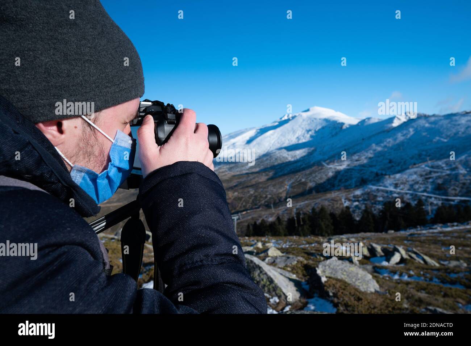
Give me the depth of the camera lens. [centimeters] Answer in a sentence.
The distance between the lens and the camera lens is 61.8cm.
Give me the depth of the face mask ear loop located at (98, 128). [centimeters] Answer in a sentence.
The distance between the lens and the face mask ear loop located at (98, 128) is 51.6cm.
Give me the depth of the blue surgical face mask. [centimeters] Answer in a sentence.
The distance between the lens and the blue surgical face mask is 58.5cm.
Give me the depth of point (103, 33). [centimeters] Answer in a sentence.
The distance between the lens and point (103, 33) is 48.8cm.
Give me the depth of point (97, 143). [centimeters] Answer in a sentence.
The distance between the lens and point (97, 143) is 52.2cm.
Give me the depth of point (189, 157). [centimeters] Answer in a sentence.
The distance between the lens and point (189, 157) is 49.9cm.
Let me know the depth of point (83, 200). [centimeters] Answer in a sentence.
Point (83, 200) lies at roughly 44.3cm from the camera.
